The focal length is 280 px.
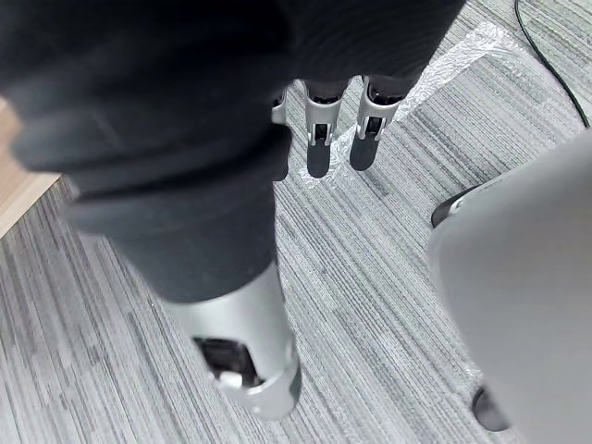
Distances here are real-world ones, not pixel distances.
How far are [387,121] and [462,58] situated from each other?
1.900ft

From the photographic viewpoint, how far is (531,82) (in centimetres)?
49.7

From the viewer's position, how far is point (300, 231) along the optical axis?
61.2cm

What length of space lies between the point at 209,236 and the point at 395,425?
604mm

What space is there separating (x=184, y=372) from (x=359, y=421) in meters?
0.411

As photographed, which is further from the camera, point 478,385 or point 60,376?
point 60,376

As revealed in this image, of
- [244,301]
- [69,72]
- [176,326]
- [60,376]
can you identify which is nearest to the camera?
[69,72]

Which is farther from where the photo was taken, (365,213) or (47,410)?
(47,410)

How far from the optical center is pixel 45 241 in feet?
3.032

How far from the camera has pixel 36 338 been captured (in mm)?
886

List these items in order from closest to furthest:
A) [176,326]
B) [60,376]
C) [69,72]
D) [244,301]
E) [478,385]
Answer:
1. [69,72]
2. [244,301]
3. [478,385]
4. [176,326]
5. [60,376]

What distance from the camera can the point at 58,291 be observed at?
871mm

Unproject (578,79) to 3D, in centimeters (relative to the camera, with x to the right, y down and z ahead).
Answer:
(50.7, -26.8, 47.1)

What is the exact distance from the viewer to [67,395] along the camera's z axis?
80.6 centimetres

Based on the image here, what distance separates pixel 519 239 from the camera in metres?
0.073

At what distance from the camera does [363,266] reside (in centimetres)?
55.6

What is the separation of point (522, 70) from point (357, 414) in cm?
70.7

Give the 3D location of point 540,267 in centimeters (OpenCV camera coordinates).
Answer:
(6.2, 0.9, 6.9)

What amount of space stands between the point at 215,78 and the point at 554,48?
733 millimetres

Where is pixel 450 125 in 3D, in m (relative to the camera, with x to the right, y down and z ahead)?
(0.311, -0.205, 0.534)

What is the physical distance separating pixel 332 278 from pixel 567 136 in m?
0.475

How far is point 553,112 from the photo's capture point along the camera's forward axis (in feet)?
1.571

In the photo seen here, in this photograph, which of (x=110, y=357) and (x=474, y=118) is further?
(x=110, y=357)
